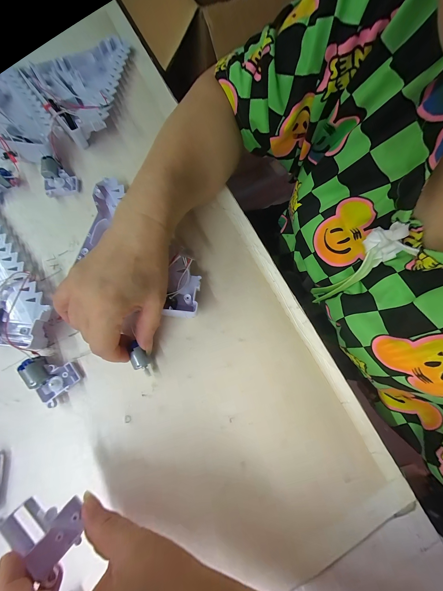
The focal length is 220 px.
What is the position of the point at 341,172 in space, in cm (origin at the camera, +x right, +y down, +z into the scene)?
(11.4, -11.7, 20.6)

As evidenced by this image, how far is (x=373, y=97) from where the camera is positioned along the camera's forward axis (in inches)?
6.77

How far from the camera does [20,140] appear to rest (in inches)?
10.13

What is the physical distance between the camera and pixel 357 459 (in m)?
0.207

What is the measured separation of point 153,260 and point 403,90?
0.217m

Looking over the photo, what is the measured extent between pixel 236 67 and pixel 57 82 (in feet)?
0.826

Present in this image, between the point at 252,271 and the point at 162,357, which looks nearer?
the point at 162,357

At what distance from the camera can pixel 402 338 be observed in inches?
7.19

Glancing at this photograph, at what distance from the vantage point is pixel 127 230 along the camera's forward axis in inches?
7.05

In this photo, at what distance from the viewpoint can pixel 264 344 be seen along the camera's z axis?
232 millimetres

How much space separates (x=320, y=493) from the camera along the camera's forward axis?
199mm

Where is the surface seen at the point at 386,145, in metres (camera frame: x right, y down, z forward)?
(0.130, -0.118, 0.172)

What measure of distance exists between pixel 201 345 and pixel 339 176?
0.216 m

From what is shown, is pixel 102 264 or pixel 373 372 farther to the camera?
pixel 373 372

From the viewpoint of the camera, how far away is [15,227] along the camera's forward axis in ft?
0.863

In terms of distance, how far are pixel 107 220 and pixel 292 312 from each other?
230mm

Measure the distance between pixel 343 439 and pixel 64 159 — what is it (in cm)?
45.4

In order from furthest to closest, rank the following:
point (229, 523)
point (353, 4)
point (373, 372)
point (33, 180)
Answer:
point (33, 180) > point (373, 372) > point (229, 523) > point (353, 4)

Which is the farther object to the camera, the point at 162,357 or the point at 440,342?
the point at 162,357

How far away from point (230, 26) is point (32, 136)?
0.346 metres

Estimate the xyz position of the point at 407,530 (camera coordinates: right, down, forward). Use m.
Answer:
(0.166, 0.210, 0.194)

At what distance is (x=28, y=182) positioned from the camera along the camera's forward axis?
27.8 cm

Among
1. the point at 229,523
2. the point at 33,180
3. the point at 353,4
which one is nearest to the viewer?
the point at 353,4
